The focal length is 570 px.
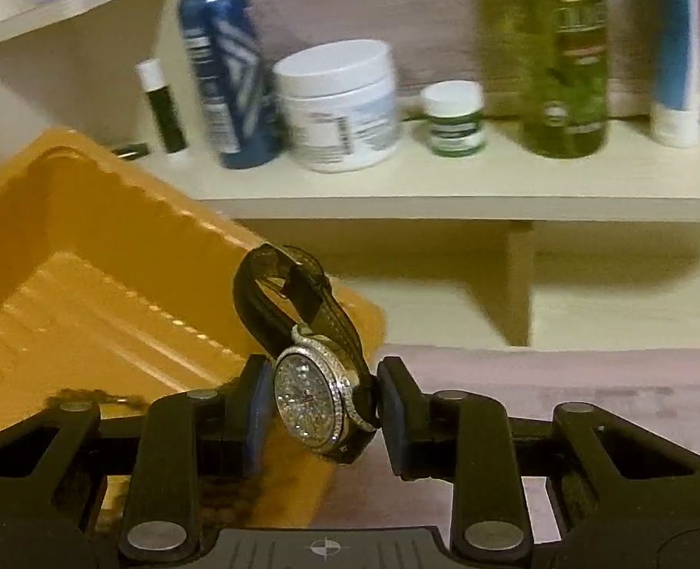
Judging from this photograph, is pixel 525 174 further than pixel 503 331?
No

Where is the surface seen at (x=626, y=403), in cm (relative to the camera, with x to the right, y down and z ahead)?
(14.1, 6.3, 26.4)

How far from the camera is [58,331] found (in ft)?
0.916

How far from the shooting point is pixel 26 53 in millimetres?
345

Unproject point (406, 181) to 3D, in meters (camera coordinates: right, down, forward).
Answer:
(0.029, -0.052, 0.287)

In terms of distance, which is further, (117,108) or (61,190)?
(117,108)

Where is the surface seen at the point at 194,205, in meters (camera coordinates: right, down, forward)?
(-0.082, -0.041, 0.294)

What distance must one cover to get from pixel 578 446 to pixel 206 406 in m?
0.060

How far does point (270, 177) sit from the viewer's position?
32.1 cm

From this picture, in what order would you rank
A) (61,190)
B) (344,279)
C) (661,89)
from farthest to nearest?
(344,279), (61,190), (661,89)

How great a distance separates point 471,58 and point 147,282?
0.731 ft

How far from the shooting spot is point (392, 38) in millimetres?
304

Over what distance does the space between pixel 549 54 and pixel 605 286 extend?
0.162 m

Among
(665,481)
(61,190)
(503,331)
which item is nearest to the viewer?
(665,481)

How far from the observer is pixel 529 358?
0.996 feet

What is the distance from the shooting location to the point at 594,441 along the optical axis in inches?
3.10

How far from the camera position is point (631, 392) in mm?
268

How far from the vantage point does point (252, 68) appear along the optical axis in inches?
11.83

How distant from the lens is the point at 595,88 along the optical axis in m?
0.250

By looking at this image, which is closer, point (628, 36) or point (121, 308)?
point (628, 36)

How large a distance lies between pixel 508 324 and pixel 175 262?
0.640 feet

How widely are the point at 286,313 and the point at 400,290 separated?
0.739ft

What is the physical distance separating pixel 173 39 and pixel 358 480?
12.03 inches
